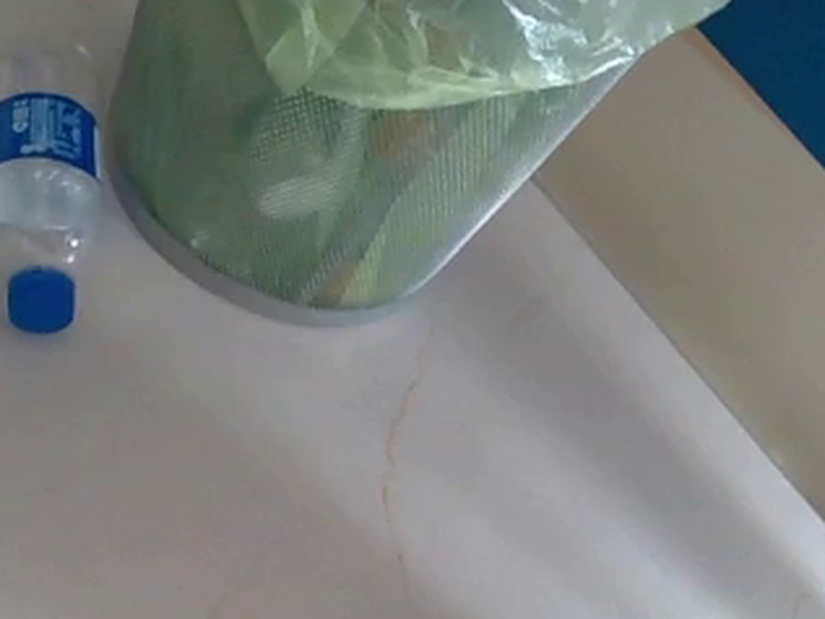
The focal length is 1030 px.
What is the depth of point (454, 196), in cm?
48.8
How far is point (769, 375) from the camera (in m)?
0.758
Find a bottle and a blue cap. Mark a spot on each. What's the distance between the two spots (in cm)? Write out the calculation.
Bottle: pixel (40, 193), depth ≈ 48.4 cm
Blue cap: pixel (40, 292), depth ≈ 46.7 cm
Difference across the image ≈ 4.9 cm
Depth difference = 48.4 - 46.7 = 1.7 cm
Total distance = sqrt(difference across the image^2 + depth difference^2) = sqrt(4.9^2 + 1.7^2) = 5.2 cm
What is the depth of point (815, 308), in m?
0.715
